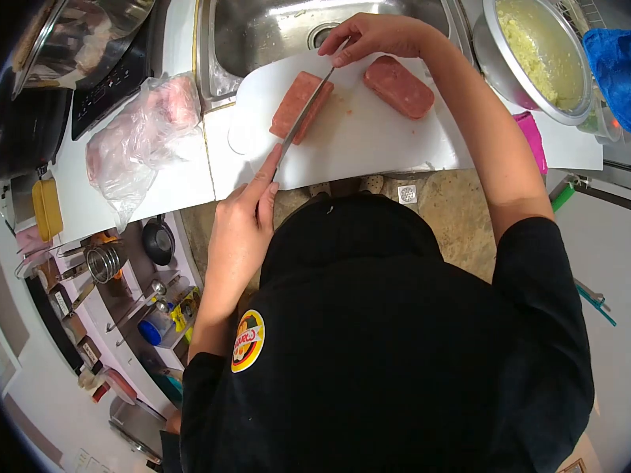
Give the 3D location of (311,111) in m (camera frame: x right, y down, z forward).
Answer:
(-0.007, -0.151, 0.265)

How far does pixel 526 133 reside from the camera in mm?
255

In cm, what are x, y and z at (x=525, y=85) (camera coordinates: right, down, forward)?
(24.9, -18.4, 16.3)

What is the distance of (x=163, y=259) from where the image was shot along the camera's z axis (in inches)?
53.35

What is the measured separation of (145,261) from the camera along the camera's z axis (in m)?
1.316

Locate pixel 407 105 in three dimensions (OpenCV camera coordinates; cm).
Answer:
(11.5, -16.9, 26.1)

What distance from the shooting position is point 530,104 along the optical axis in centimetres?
20.7

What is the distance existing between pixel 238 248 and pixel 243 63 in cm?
42.6

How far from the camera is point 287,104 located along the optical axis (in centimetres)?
26.2

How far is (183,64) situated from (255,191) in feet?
1.019

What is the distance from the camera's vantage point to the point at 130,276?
0.973 metres

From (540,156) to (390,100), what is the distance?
297 mm

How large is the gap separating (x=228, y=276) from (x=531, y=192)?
32.7cm

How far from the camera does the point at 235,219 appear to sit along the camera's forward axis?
9.21 inches

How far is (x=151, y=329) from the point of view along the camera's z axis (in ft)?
3.476

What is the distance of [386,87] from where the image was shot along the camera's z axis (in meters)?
0.255
